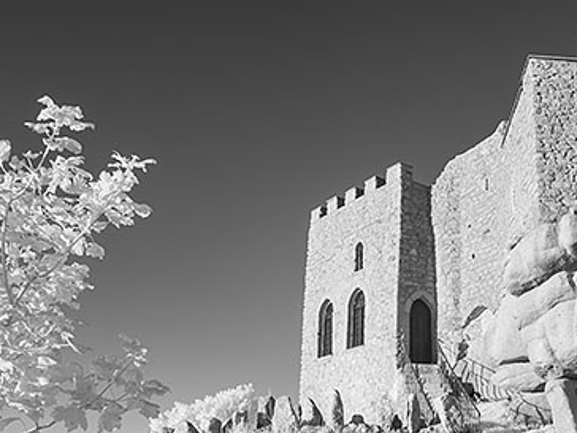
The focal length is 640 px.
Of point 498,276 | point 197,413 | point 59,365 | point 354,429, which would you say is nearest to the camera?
point 59,365

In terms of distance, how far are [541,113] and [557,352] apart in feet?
18.3

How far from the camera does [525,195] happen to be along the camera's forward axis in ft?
47.2

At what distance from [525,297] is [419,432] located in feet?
27.5

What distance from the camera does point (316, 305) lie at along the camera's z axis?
68.2ft

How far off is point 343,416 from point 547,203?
8869 mm

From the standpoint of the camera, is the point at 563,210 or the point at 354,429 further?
the point at 563,210

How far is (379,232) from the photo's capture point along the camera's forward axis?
19.5m

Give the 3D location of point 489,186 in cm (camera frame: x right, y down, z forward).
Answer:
(569, -86, 1782)

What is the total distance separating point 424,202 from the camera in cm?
1955

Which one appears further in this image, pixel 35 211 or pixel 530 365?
pixel 530 365

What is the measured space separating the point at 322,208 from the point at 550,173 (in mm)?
9533

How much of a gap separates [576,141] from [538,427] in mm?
6508

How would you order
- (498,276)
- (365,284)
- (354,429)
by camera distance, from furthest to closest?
(365,284), (498,276), (354,429)

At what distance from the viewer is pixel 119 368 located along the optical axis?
302 cm

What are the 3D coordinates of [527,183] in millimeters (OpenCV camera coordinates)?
(5501, -786, 14374)

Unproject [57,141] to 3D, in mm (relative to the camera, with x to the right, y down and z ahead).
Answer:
(-1020, -317, 3240)

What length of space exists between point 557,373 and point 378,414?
7.53 metres

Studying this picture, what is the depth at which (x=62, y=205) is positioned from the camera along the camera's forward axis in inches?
125

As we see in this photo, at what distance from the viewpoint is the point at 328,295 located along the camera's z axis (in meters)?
20.5

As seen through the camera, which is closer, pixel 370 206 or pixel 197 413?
pixel 197 413

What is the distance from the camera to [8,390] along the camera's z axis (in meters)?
2.82

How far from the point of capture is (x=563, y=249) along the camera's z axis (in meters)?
12.9
